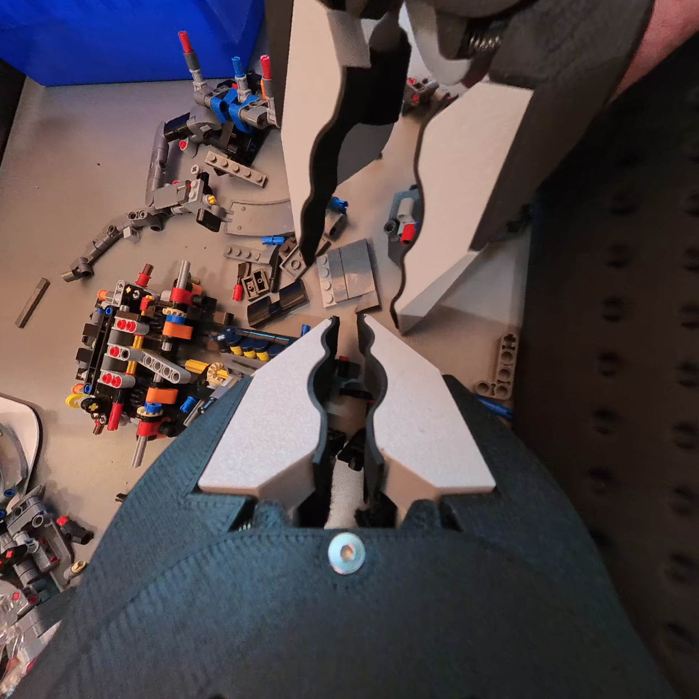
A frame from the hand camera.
Q: Next, the distance between the L-beam at pixel <503, 367> and the dark pegboard at pixel <624, 340>.
A: 4.2 centimetres
Q: Give the range difference of the multicoloured main lego assembly at pixel <139, 359> relative to the surface at <565, 229>.
A: 5.1 centimetres
Q: Please report the distance between the lens and the dark pegboard at pixel <624, 340>.
A: 11.1 centimetres
Q: the depth at the blue bin at pixel <114, 37>?
A: 21.2 centimetres
